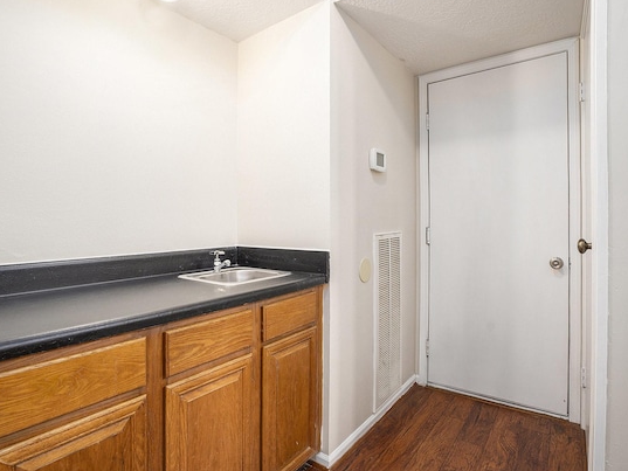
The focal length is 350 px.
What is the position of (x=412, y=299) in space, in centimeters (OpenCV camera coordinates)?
(71, 46, 250)

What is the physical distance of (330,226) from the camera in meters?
1.68

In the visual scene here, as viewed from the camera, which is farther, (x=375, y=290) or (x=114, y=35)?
(x=375, y=290)

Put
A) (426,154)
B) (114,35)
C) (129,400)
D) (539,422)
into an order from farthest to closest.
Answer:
(426,154) → (539,422) → (114,35) → (129,400)

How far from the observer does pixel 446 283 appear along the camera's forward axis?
244cm

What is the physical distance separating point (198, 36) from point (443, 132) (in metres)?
1.65

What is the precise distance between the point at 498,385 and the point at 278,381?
1581 millimetres

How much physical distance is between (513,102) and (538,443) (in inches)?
77.4

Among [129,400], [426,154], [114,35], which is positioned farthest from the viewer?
[426,154]

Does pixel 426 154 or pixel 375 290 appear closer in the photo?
pixel 375 290

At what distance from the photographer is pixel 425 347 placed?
2.52m

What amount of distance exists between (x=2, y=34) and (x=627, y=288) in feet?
7.26

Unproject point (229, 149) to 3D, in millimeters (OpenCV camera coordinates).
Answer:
(-482, -498, 2025)

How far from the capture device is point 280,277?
5.47ft

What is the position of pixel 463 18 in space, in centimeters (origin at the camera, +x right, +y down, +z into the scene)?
(79, -114, 182)

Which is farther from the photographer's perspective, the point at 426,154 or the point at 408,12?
the point at 426,154

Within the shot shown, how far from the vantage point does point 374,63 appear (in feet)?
6.73

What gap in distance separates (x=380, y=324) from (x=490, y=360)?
818mm

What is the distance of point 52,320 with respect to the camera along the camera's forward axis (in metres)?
0.96

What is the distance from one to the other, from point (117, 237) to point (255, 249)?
26.9 inches

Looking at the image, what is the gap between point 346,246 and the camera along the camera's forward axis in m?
1.80

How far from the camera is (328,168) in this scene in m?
1.67

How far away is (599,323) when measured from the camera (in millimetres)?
1064
